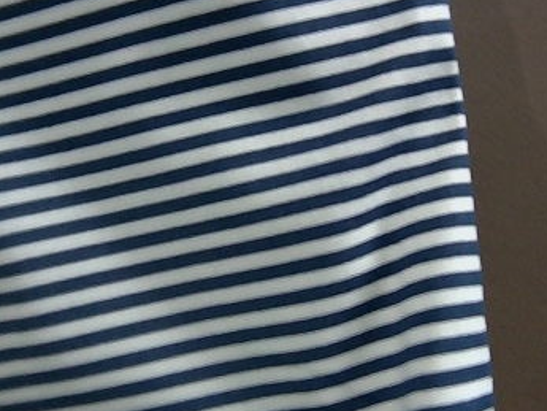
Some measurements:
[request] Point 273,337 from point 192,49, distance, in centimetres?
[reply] about 7.4 cm
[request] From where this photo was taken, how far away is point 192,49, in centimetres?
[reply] about 18.3 cm
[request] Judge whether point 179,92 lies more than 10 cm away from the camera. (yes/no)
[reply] yes
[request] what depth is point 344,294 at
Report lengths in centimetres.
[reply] about 18.3 cm
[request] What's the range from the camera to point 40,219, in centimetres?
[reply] about 19.2 cm
